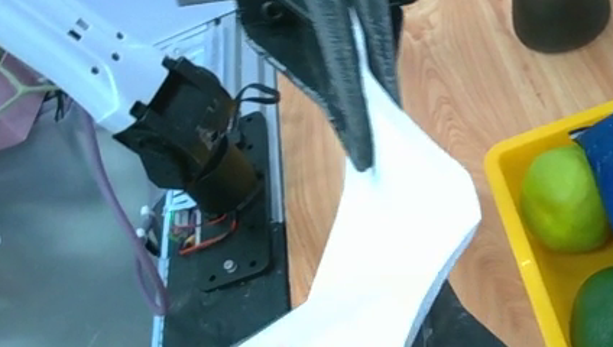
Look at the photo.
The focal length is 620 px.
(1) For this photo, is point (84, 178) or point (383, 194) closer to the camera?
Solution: point (383, 194)
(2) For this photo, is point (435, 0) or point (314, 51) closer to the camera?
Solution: point (314, 51)
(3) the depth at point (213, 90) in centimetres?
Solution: around 51.9 cm
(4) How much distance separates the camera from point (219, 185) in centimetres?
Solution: around 56.6 cm
